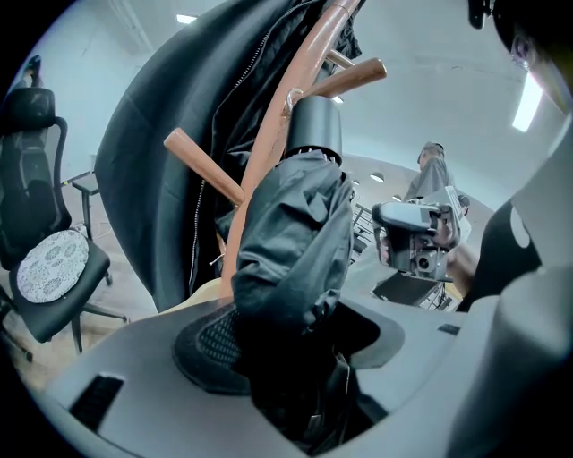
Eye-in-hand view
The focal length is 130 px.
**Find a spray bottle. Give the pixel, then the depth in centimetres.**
No spray bottle visible.

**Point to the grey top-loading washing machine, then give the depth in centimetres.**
Not in the image.

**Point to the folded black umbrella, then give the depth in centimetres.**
(295, 241), 8 cm

